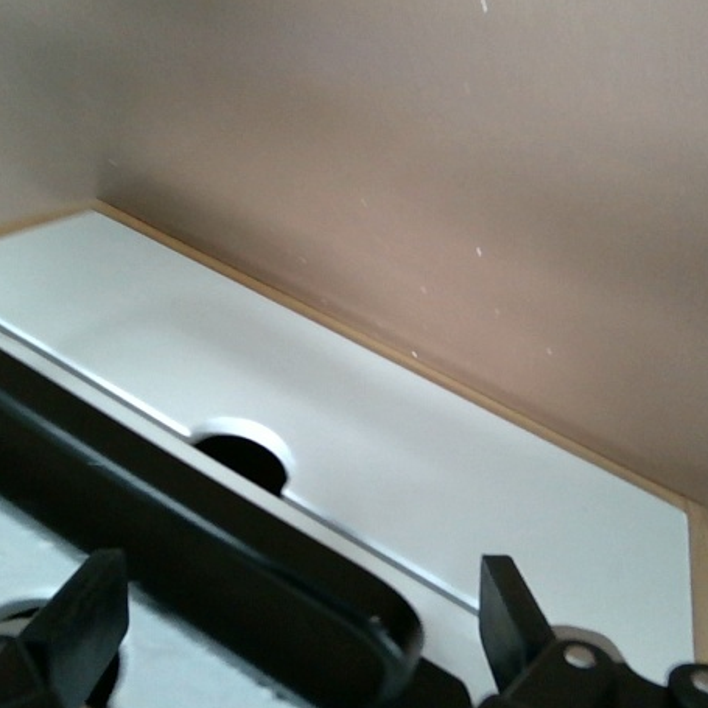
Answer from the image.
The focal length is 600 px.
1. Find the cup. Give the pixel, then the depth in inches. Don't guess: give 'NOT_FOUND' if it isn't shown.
NOT_FOUND
2. handle visible?
yep
